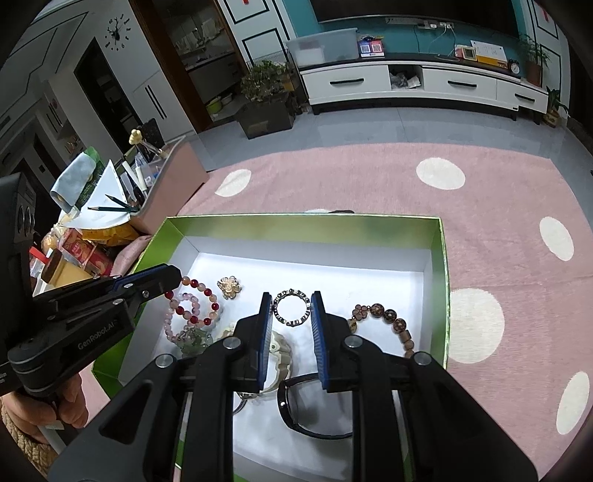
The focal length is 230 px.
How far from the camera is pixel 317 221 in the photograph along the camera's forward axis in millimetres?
171

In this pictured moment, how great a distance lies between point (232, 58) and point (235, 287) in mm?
3934

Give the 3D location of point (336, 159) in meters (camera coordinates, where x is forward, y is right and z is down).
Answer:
(0.323, 0.064, -0.121)

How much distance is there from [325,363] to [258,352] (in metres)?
0.025

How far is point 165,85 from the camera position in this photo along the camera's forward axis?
1.744 m

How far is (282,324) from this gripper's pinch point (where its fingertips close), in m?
0.078

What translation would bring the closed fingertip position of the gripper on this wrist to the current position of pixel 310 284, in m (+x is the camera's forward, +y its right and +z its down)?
(0.083, 0.015, 0.004)

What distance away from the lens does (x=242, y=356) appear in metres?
0.075

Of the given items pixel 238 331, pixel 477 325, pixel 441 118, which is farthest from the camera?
pixel 441 118

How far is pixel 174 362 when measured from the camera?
6.4cm

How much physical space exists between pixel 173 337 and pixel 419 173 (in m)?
0.365

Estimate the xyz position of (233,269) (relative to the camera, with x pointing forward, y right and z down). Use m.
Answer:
(0.252, -0.068, 0.033)

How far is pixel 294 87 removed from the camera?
1.485m

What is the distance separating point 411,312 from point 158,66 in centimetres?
278.2

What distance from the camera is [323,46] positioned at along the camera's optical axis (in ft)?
3.535

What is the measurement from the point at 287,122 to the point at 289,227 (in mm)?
1510

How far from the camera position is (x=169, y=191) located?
35.1 centimetres

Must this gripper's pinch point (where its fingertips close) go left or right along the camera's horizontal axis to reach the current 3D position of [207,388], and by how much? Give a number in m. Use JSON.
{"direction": "left", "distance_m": 0.027}

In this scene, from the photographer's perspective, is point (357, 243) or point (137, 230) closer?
point (357, 243)

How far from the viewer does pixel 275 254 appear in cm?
22.8

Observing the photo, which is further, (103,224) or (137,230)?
(137,230)

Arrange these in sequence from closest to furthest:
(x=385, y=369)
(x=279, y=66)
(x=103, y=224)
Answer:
(x=385, y=369), (x=103, y=224), (x=279, y=66)

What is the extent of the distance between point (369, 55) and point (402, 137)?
669 millimetres

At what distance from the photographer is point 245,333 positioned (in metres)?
0.089

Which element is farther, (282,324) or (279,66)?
(279,66)

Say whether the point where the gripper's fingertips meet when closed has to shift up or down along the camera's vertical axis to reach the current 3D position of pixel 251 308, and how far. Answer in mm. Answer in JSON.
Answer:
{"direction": "down", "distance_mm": 30}

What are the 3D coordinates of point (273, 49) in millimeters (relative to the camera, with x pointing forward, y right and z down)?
(1341, -157, -1532)
